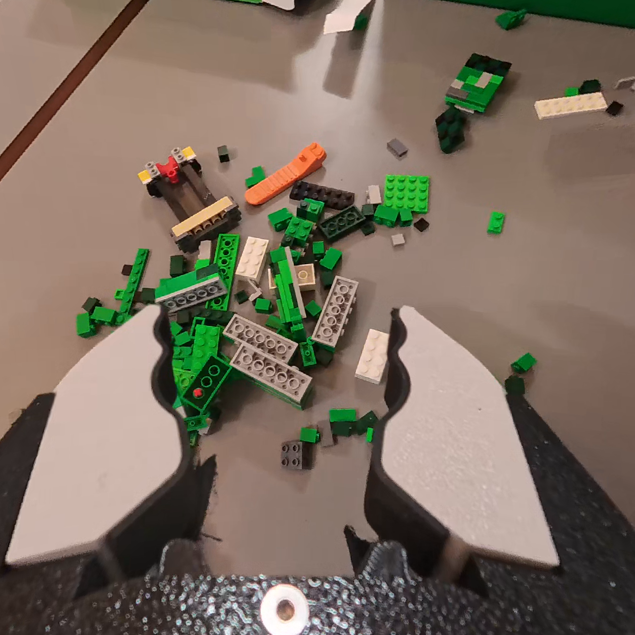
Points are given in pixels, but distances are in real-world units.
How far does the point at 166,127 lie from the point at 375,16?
222 mm

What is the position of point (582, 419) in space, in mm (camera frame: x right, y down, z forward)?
(155, 62, 250)

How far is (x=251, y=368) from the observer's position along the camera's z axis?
236 millimetres

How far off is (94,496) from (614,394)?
11.37 inches

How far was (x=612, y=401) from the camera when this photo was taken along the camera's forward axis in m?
0.254

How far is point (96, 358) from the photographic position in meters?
0.094

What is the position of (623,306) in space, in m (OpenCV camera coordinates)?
(0.194, -0.006, 0.277)

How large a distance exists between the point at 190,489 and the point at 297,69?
1.297ft

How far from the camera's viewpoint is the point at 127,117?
35.8cm

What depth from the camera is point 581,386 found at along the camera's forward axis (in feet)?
0.846

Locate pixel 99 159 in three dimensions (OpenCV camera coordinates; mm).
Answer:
(-194, -139, 341)

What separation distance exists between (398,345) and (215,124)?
0.315m

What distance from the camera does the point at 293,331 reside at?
0.837 feet

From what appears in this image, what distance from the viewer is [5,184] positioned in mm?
334

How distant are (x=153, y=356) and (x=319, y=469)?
0.567 feet

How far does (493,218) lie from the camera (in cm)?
30.2

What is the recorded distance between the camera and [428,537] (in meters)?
0.066
